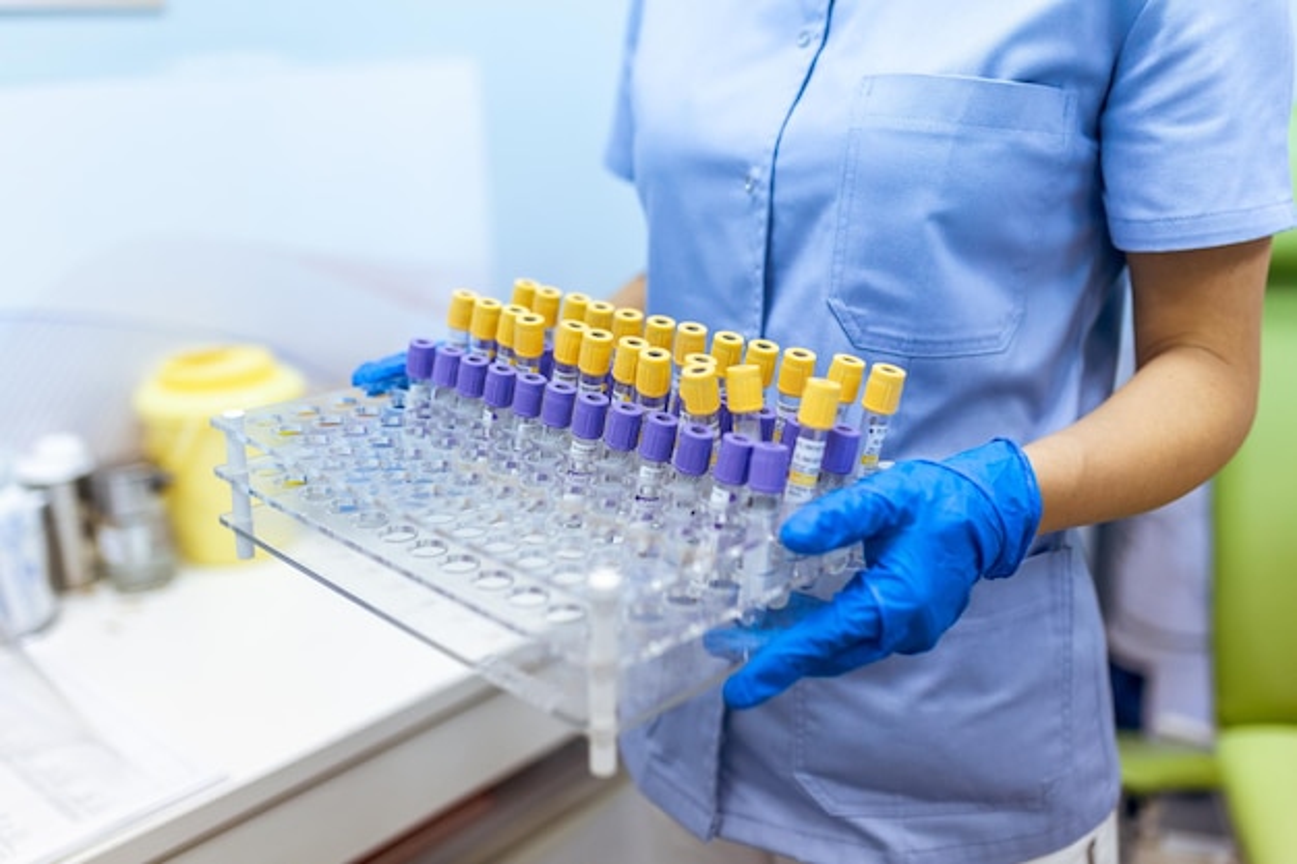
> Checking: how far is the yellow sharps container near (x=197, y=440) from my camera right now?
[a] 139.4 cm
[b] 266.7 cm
a
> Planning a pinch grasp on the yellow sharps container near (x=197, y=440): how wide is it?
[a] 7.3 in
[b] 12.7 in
a
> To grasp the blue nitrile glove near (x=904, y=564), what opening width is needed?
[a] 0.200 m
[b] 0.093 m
b
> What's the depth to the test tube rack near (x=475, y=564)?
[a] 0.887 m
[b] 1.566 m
a
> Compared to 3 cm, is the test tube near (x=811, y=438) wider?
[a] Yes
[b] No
b
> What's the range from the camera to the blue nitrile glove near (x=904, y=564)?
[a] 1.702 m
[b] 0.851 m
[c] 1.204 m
b
